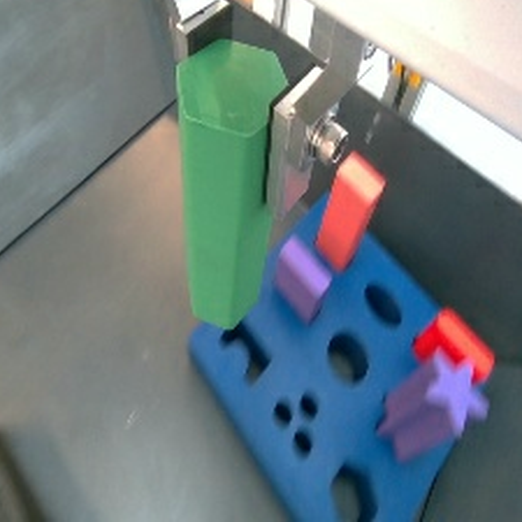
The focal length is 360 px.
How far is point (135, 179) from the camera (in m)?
0.530
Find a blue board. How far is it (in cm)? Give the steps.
Location: (307, 402)
Opposite edges: (247, 445), (412, 341)
Apparent size = sqrt((412 - 247)^2 + (445 - 341)^2) = 195 px
Physical size: about 19.4 cm
Distance from the camera = focal length * physical size / apparent size = 360 * 19.4 / 195 = 35.8 cm
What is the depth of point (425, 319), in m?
0.396
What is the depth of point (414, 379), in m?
0.308
